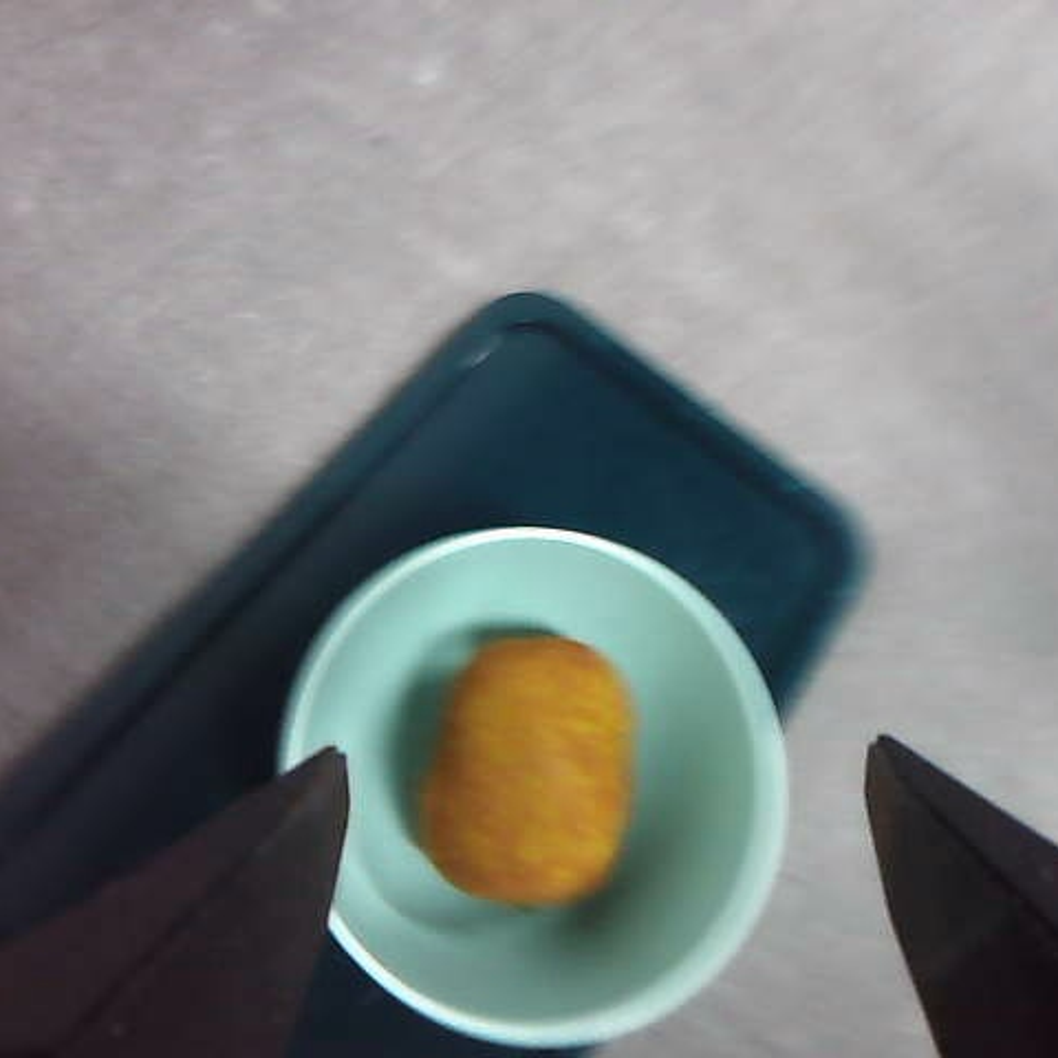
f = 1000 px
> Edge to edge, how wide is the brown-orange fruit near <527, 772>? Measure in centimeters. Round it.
About 5 cm, judging by the image.
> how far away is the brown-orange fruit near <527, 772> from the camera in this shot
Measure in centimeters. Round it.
Looks like 26 cm.
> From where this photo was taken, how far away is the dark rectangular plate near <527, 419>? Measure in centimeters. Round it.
Its depth is about 34 cm.
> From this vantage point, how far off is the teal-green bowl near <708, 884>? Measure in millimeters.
258 mm or so.
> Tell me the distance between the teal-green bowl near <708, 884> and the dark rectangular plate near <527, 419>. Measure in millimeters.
About 163 mm, straight-line.
